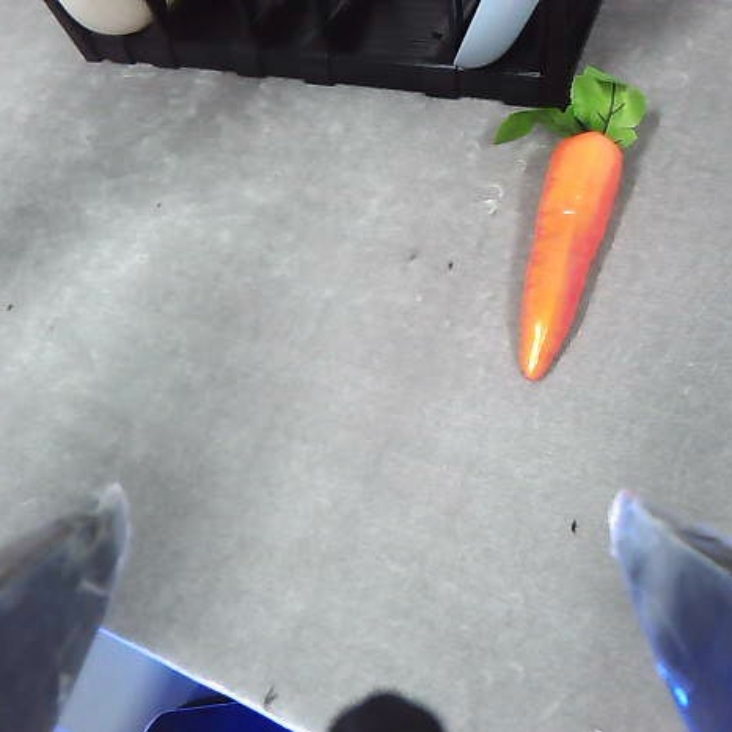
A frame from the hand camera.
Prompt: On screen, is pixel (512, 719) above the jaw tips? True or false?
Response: False.

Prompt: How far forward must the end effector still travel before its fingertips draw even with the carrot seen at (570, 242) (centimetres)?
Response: 25.1

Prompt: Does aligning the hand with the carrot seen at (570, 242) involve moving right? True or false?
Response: True.

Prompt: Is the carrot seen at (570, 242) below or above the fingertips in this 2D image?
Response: Above.

